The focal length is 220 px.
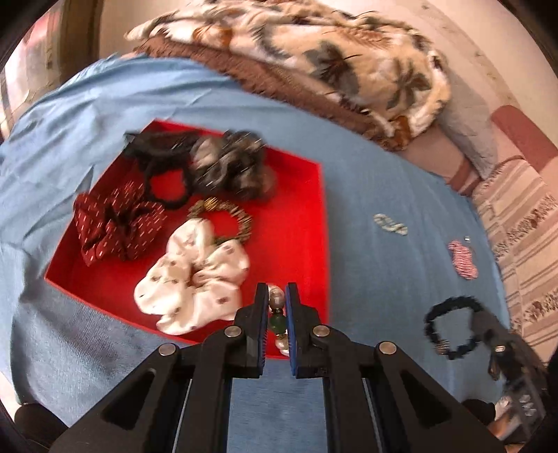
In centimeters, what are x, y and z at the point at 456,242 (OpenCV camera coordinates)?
(38.4, 1.7, 34.1)

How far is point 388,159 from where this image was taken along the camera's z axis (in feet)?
1.504

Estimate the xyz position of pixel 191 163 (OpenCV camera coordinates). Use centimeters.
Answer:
(-9.1, -7.6, 20.8)

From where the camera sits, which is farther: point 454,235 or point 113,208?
point 454,235

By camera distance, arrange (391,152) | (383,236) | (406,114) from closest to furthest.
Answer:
(383,236)
(406,114)
(391,152)

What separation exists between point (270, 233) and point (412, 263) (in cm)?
23.5

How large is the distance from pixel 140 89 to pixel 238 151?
1.094ft

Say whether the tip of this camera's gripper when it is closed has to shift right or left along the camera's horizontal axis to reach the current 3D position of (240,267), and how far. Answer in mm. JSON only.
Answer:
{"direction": "left", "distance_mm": 30}

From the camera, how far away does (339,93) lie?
40.4cm

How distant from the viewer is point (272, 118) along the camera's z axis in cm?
37.0

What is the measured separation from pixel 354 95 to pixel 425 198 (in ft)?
0.974

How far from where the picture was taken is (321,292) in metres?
0.181

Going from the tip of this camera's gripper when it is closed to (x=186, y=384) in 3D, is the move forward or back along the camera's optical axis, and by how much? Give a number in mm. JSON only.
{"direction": "back", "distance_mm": 69}

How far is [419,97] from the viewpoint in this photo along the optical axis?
0.371 m

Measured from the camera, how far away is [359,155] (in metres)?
0.406

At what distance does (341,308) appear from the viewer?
0.210 metres

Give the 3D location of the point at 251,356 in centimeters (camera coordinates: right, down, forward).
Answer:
(-1.0, 4.5, 7.0)

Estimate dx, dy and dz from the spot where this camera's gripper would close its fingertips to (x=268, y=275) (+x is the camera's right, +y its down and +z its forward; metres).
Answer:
(-0.008, 0.004, 0.070)

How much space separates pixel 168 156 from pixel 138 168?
0.046 meters

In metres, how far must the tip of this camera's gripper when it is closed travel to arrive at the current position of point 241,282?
0.054

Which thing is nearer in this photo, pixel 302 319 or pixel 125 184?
pixel 302 319

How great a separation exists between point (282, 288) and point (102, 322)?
16.9cm

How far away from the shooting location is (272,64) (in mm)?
377

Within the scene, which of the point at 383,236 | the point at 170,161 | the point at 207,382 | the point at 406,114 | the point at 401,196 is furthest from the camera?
the point at 406,114

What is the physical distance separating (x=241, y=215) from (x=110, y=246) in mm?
131

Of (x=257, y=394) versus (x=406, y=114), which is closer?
(x=257, y=394)

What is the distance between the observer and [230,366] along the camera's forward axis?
0.066 m
